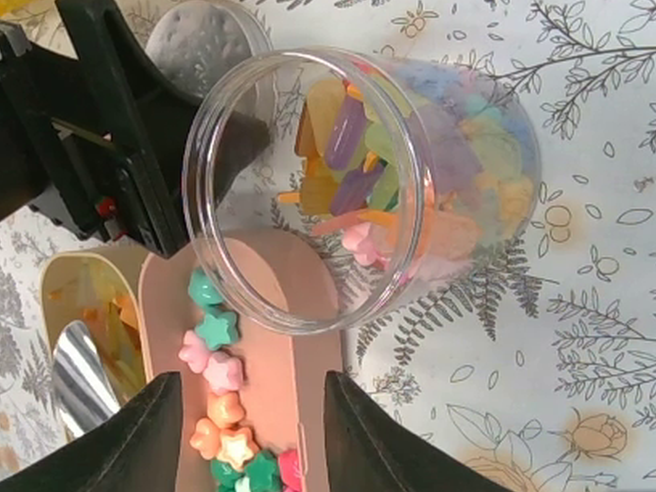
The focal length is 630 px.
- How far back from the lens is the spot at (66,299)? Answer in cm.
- The spot at (66,299) sits about 38 cm away.
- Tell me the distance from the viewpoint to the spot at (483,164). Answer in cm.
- Around 20 cm.
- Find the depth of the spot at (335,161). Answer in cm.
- It's about 24 cm away.
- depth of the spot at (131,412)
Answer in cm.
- 11 cm or so.
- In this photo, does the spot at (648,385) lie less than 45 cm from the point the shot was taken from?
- Yes.
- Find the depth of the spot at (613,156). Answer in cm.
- It's about 23 cm away.
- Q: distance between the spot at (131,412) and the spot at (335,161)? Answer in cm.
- approx 15 cm
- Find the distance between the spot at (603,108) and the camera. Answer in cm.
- It's 23 cm away.
